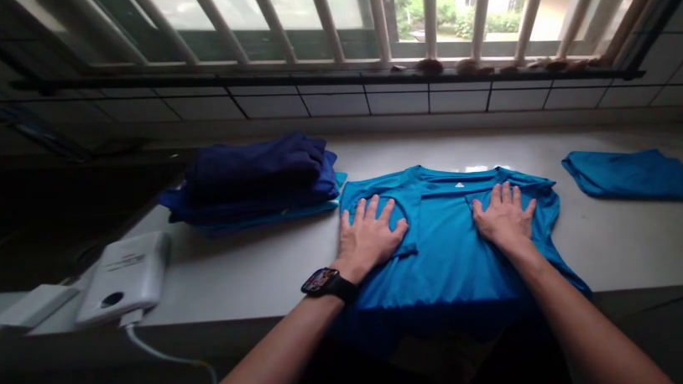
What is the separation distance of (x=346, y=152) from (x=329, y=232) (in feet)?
0.920

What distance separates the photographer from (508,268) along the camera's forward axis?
0.341 m

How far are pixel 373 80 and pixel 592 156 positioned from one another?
53.3 centimetres

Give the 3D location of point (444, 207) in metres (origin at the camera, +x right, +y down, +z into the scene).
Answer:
(0.177, 0.039, 0.453)

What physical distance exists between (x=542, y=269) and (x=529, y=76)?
0.542 m

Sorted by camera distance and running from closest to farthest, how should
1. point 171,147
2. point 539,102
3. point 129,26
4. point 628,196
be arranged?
point 628,196 < point 539,102 < point 129,26 < point 171,147

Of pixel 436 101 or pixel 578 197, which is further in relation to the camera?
pixel 436 101

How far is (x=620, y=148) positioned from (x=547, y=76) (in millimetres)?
299

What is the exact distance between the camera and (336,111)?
26.45 inches

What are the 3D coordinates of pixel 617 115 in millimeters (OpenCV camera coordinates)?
(690, -256, 468)

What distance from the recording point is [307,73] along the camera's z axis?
610mm

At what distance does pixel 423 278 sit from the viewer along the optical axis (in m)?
0.377

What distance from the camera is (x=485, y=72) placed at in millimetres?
488

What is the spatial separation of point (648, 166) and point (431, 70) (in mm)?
538

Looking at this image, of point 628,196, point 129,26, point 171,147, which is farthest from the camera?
point 171,147

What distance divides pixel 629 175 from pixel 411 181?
438mm

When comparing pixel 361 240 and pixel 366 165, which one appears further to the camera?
pixel 366 165

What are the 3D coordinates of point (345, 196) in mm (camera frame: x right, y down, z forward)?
(10, 10, 531)

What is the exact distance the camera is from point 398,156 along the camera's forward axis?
0.630m

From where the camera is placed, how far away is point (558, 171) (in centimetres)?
45.9

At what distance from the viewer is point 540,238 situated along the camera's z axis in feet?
1.145

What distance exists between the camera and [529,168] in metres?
0.491

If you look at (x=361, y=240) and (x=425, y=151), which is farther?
(x=425, y=151)
